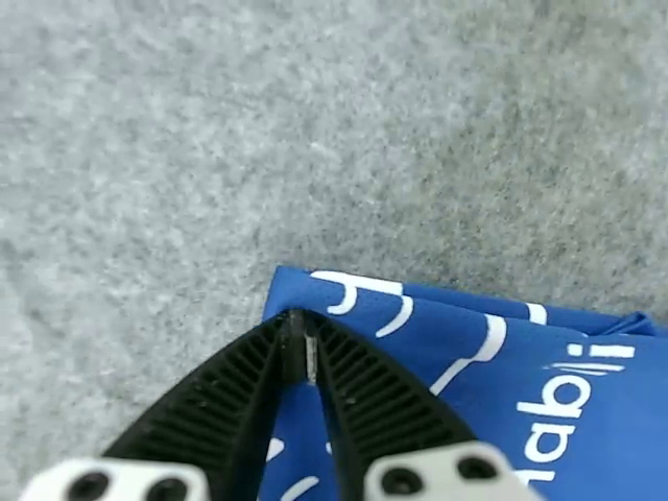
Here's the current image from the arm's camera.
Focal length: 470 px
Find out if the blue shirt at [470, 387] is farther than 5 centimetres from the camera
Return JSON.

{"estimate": true}

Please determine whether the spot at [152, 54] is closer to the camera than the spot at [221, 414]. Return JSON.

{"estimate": false}

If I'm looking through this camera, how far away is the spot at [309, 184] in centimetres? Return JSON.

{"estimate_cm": 13.2}

